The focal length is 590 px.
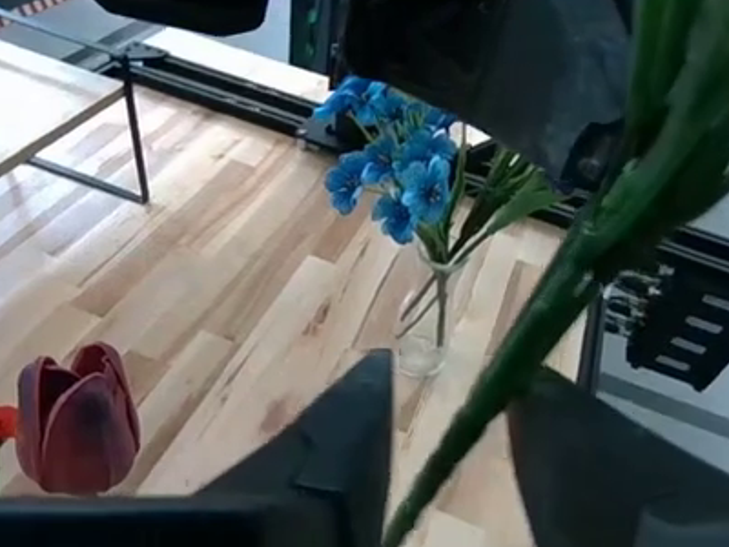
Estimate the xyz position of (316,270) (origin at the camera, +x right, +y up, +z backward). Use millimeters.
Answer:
(-52, 3, -653)

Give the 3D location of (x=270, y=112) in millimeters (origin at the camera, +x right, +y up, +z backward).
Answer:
(-132, 228, -848)

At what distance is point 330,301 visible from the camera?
2.042 feet

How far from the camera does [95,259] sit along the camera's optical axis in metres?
0.627

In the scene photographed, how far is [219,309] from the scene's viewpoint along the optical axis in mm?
599

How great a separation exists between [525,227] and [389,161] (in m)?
0.441

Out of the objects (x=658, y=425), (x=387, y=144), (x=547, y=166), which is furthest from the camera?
(x=658, y=425)

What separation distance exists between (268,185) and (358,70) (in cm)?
63.3

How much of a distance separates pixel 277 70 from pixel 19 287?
0.524 metres

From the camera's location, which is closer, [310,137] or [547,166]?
[547,166]

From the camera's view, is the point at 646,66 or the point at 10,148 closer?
the point at 646,66

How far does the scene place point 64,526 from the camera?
1.39 inches

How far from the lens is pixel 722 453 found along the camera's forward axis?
1.529m

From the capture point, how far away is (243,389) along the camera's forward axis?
1.760 feet

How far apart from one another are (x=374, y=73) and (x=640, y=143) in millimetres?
72

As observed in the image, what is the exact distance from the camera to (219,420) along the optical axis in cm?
51.2

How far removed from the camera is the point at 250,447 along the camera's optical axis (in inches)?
19.55

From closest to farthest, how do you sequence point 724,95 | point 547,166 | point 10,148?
point 724,95, point 547,166, point 10,148

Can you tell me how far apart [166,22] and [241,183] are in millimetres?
621

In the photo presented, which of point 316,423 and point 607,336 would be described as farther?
point 607,336

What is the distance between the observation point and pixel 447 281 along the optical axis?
1.645ft

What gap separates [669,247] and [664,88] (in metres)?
0.748

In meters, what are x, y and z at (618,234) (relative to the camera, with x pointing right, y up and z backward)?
(0.032, 0.005, -0.073)
